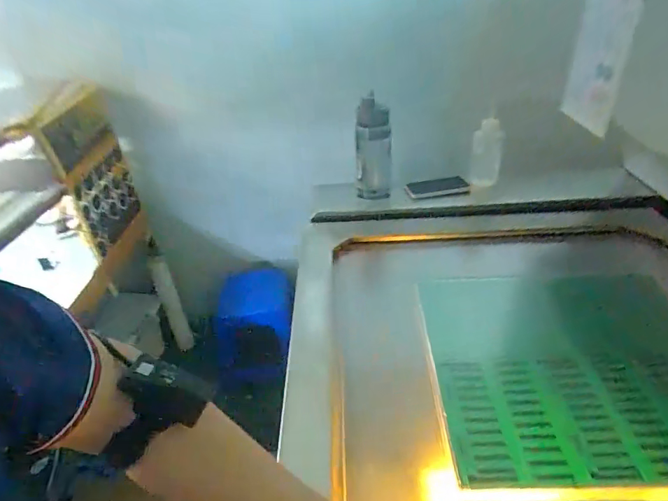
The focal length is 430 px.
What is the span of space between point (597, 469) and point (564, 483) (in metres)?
0.051

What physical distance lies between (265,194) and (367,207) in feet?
1.779

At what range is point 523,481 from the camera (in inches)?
21.42

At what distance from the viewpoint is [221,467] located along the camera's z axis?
39.2cm

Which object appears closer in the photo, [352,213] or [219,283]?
[352,213]

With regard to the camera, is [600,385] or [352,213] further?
[352,213]

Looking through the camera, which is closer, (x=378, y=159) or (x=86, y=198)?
(x=378, y=159)

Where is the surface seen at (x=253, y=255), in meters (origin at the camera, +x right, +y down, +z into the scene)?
(-0.323, 0.021, 1.756)

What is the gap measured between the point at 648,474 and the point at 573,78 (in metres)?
0.815

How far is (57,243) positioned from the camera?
1.501m

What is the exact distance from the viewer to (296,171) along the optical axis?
137.0cm

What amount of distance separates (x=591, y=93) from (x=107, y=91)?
4.083 feet

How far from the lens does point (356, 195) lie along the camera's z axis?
1.142m

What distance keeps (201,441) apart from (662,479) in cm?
56.3

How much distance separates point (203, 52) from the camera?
0.965 meters

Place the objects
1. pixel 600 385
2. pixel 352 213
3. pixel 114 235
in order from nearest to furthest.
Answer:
pixel 600 385
pixel 352 213
pixel 114 235

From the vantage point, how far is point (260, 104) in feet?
3.579

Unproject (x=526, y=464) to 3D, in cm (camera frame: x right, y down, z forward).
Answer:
(25.1, 27.9, 56.1)

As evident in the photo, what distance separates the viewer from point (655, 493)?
524mm

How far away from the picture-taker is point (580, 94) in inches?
37.39

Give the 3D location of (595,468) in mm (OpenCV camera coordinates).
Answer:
(337, 280, 552)

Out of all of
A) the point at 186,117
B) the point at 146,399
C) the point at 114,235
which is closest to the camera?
the point at 146,399

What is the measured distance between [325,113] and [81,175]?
0.824 metres
